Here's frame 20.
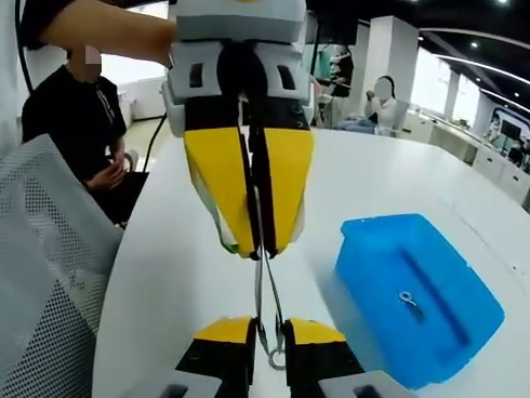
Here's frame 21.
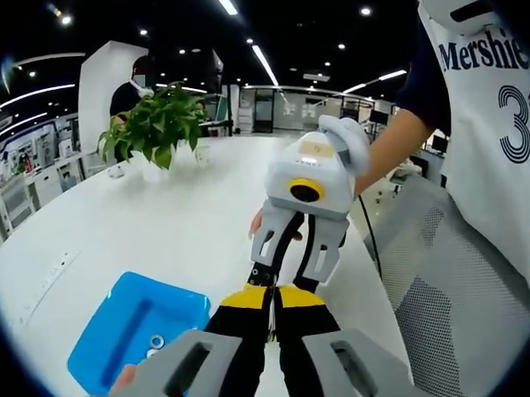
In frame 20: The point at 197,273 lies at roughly 20.7 cm from the camera.
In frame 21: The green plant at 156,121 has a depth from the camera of 43.7 cm.
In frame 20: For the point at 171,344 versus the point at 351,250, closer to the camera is the point at 171,344.
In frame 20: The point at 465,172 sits 62.1 cm from the camera.
